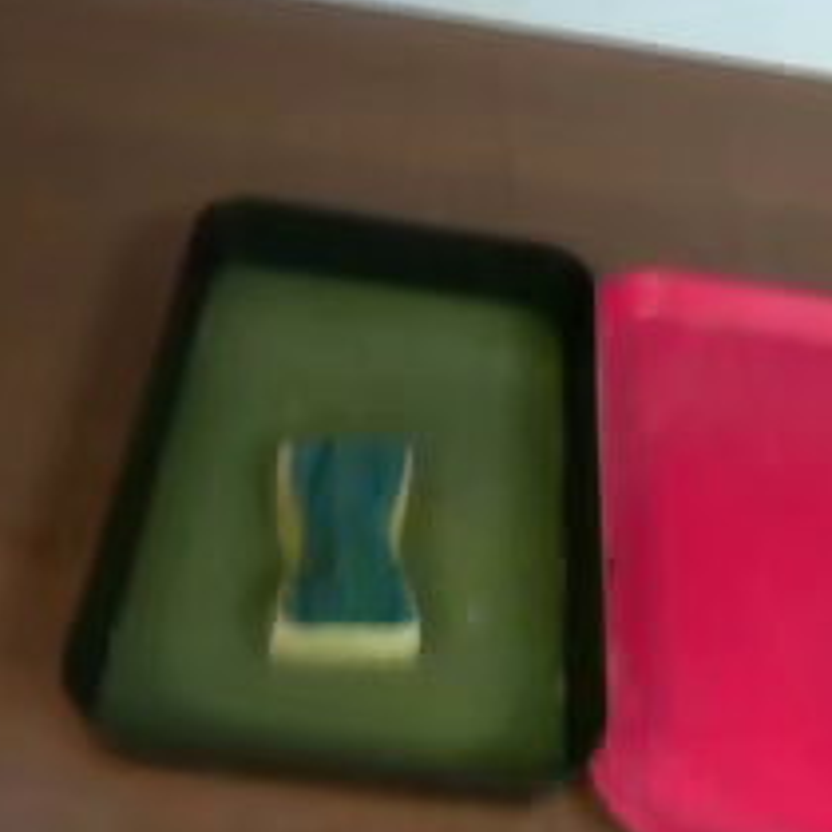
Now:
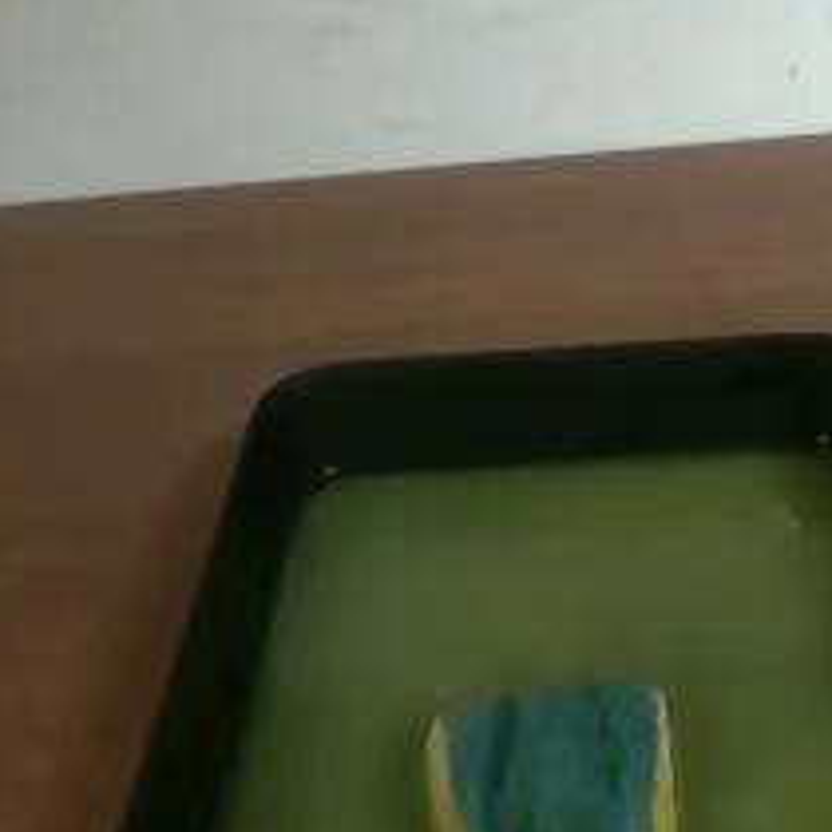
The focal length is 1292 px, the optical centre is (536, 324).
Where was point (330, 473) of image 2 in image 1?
[236, 258]
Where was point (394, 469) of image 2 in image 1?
[272, 266]
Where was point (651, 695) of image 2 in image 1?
[406, 450]
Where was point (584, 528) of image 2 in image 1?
[386, 334]
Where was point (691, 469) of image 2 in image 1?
[460, 307]
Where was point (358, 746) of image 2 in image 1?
[235, 444]
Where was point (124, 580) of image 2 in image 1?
[91, 308]
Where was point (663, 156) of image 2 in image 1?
[501, 34]
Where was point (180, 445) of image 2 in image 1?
[127, 213]
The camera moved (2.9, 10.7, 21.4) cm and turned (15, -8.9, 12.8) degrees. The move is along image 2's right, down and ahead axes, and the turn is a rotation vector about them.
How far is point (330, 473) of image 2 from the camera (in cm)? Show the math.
Match in image 1: (236, 258)
Lens distortion: small
With the camera's turn undone = (236, 258) rotated by (-15, 8.9, -12.8) degrees = (467, 643)
Parallax in y = 643 - 473 = 170 px
Pixels from centre = 643 - 324 = 319 px
Depth = (focal length * move down - pixels from centre * move ahead) / parallax = (1292 * 10.7 - 319 * 21.4) / 170 = (13824.4 - 6826.6) / 170 = 6997.8 / 170 = 41.2 cm
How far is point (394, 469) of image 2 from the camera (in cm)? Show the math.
Match in image 1: (272, 266)
Lens distortion: small
With the camera's turn undone = (272, 266) rotated by (-15, 8.9, -12.8) degrees = (503, 643)
Parallax in y = 643 - 469 = 174 px
Pixels from centre = 643 - 324 = 319 px
Depth = (focal length * move down - pixels from centre * move ahead) / parallax = (1292 * 10.7 - 319 * 21.4) / 174 = (13824.4 - 6826.6) / 174 = 6997.8 / 174 = 40.2 cm
